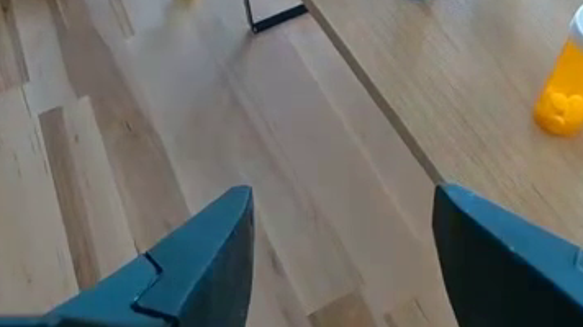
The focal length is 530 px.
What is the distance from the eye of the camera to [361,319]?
34.6cm

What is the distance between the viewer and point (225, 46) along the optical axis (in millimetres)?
466

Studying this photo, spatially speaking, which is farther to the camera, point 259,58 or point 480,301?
point 259,58

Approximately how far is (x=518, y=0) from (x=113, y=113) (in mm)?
318

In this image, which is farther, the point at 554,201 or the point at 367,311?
the point at 367,311

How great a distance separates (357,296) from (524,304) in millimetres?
289

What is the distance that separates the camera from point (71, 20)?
0.495m

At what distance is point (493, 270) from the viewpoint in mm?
81

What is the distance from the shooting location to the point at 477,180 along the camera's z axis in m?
0.229

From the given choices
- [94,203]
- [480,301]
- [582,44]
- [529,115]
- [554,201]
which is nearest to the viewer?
[480,301]

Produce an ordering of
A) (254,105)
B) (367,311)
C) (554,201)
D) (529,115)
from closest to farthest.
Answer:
1. (554,201)
2. (529,115)
3. (367,311)
4. (254,105)

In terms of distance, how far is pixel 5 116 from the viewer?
44.5 centimetres

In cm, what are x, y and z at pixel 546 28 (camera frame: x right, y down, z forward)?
(13.1, -6.9, 26.3)

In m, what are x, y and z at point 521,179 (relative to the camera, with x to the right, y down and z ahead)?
(0.099, 0.006, 0.227)

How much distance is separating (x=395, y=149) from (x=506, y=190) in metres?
0.180

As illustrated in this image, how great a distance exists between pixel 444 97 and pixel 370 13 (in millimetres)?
65

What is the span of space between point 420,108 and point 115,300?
0.207 metres

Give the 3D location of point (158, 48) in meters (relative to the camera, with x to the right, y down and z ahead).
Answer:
(-0.120, -0.104, 0.470)

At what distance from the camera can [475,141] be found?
0.237m

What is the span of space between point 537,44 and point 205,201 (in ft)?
0.808

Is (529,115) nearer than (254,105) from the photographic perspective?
Yes

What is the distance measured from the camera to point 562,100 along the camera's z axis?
0.224m

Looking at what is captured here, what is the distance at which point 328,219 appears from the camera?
0.380m
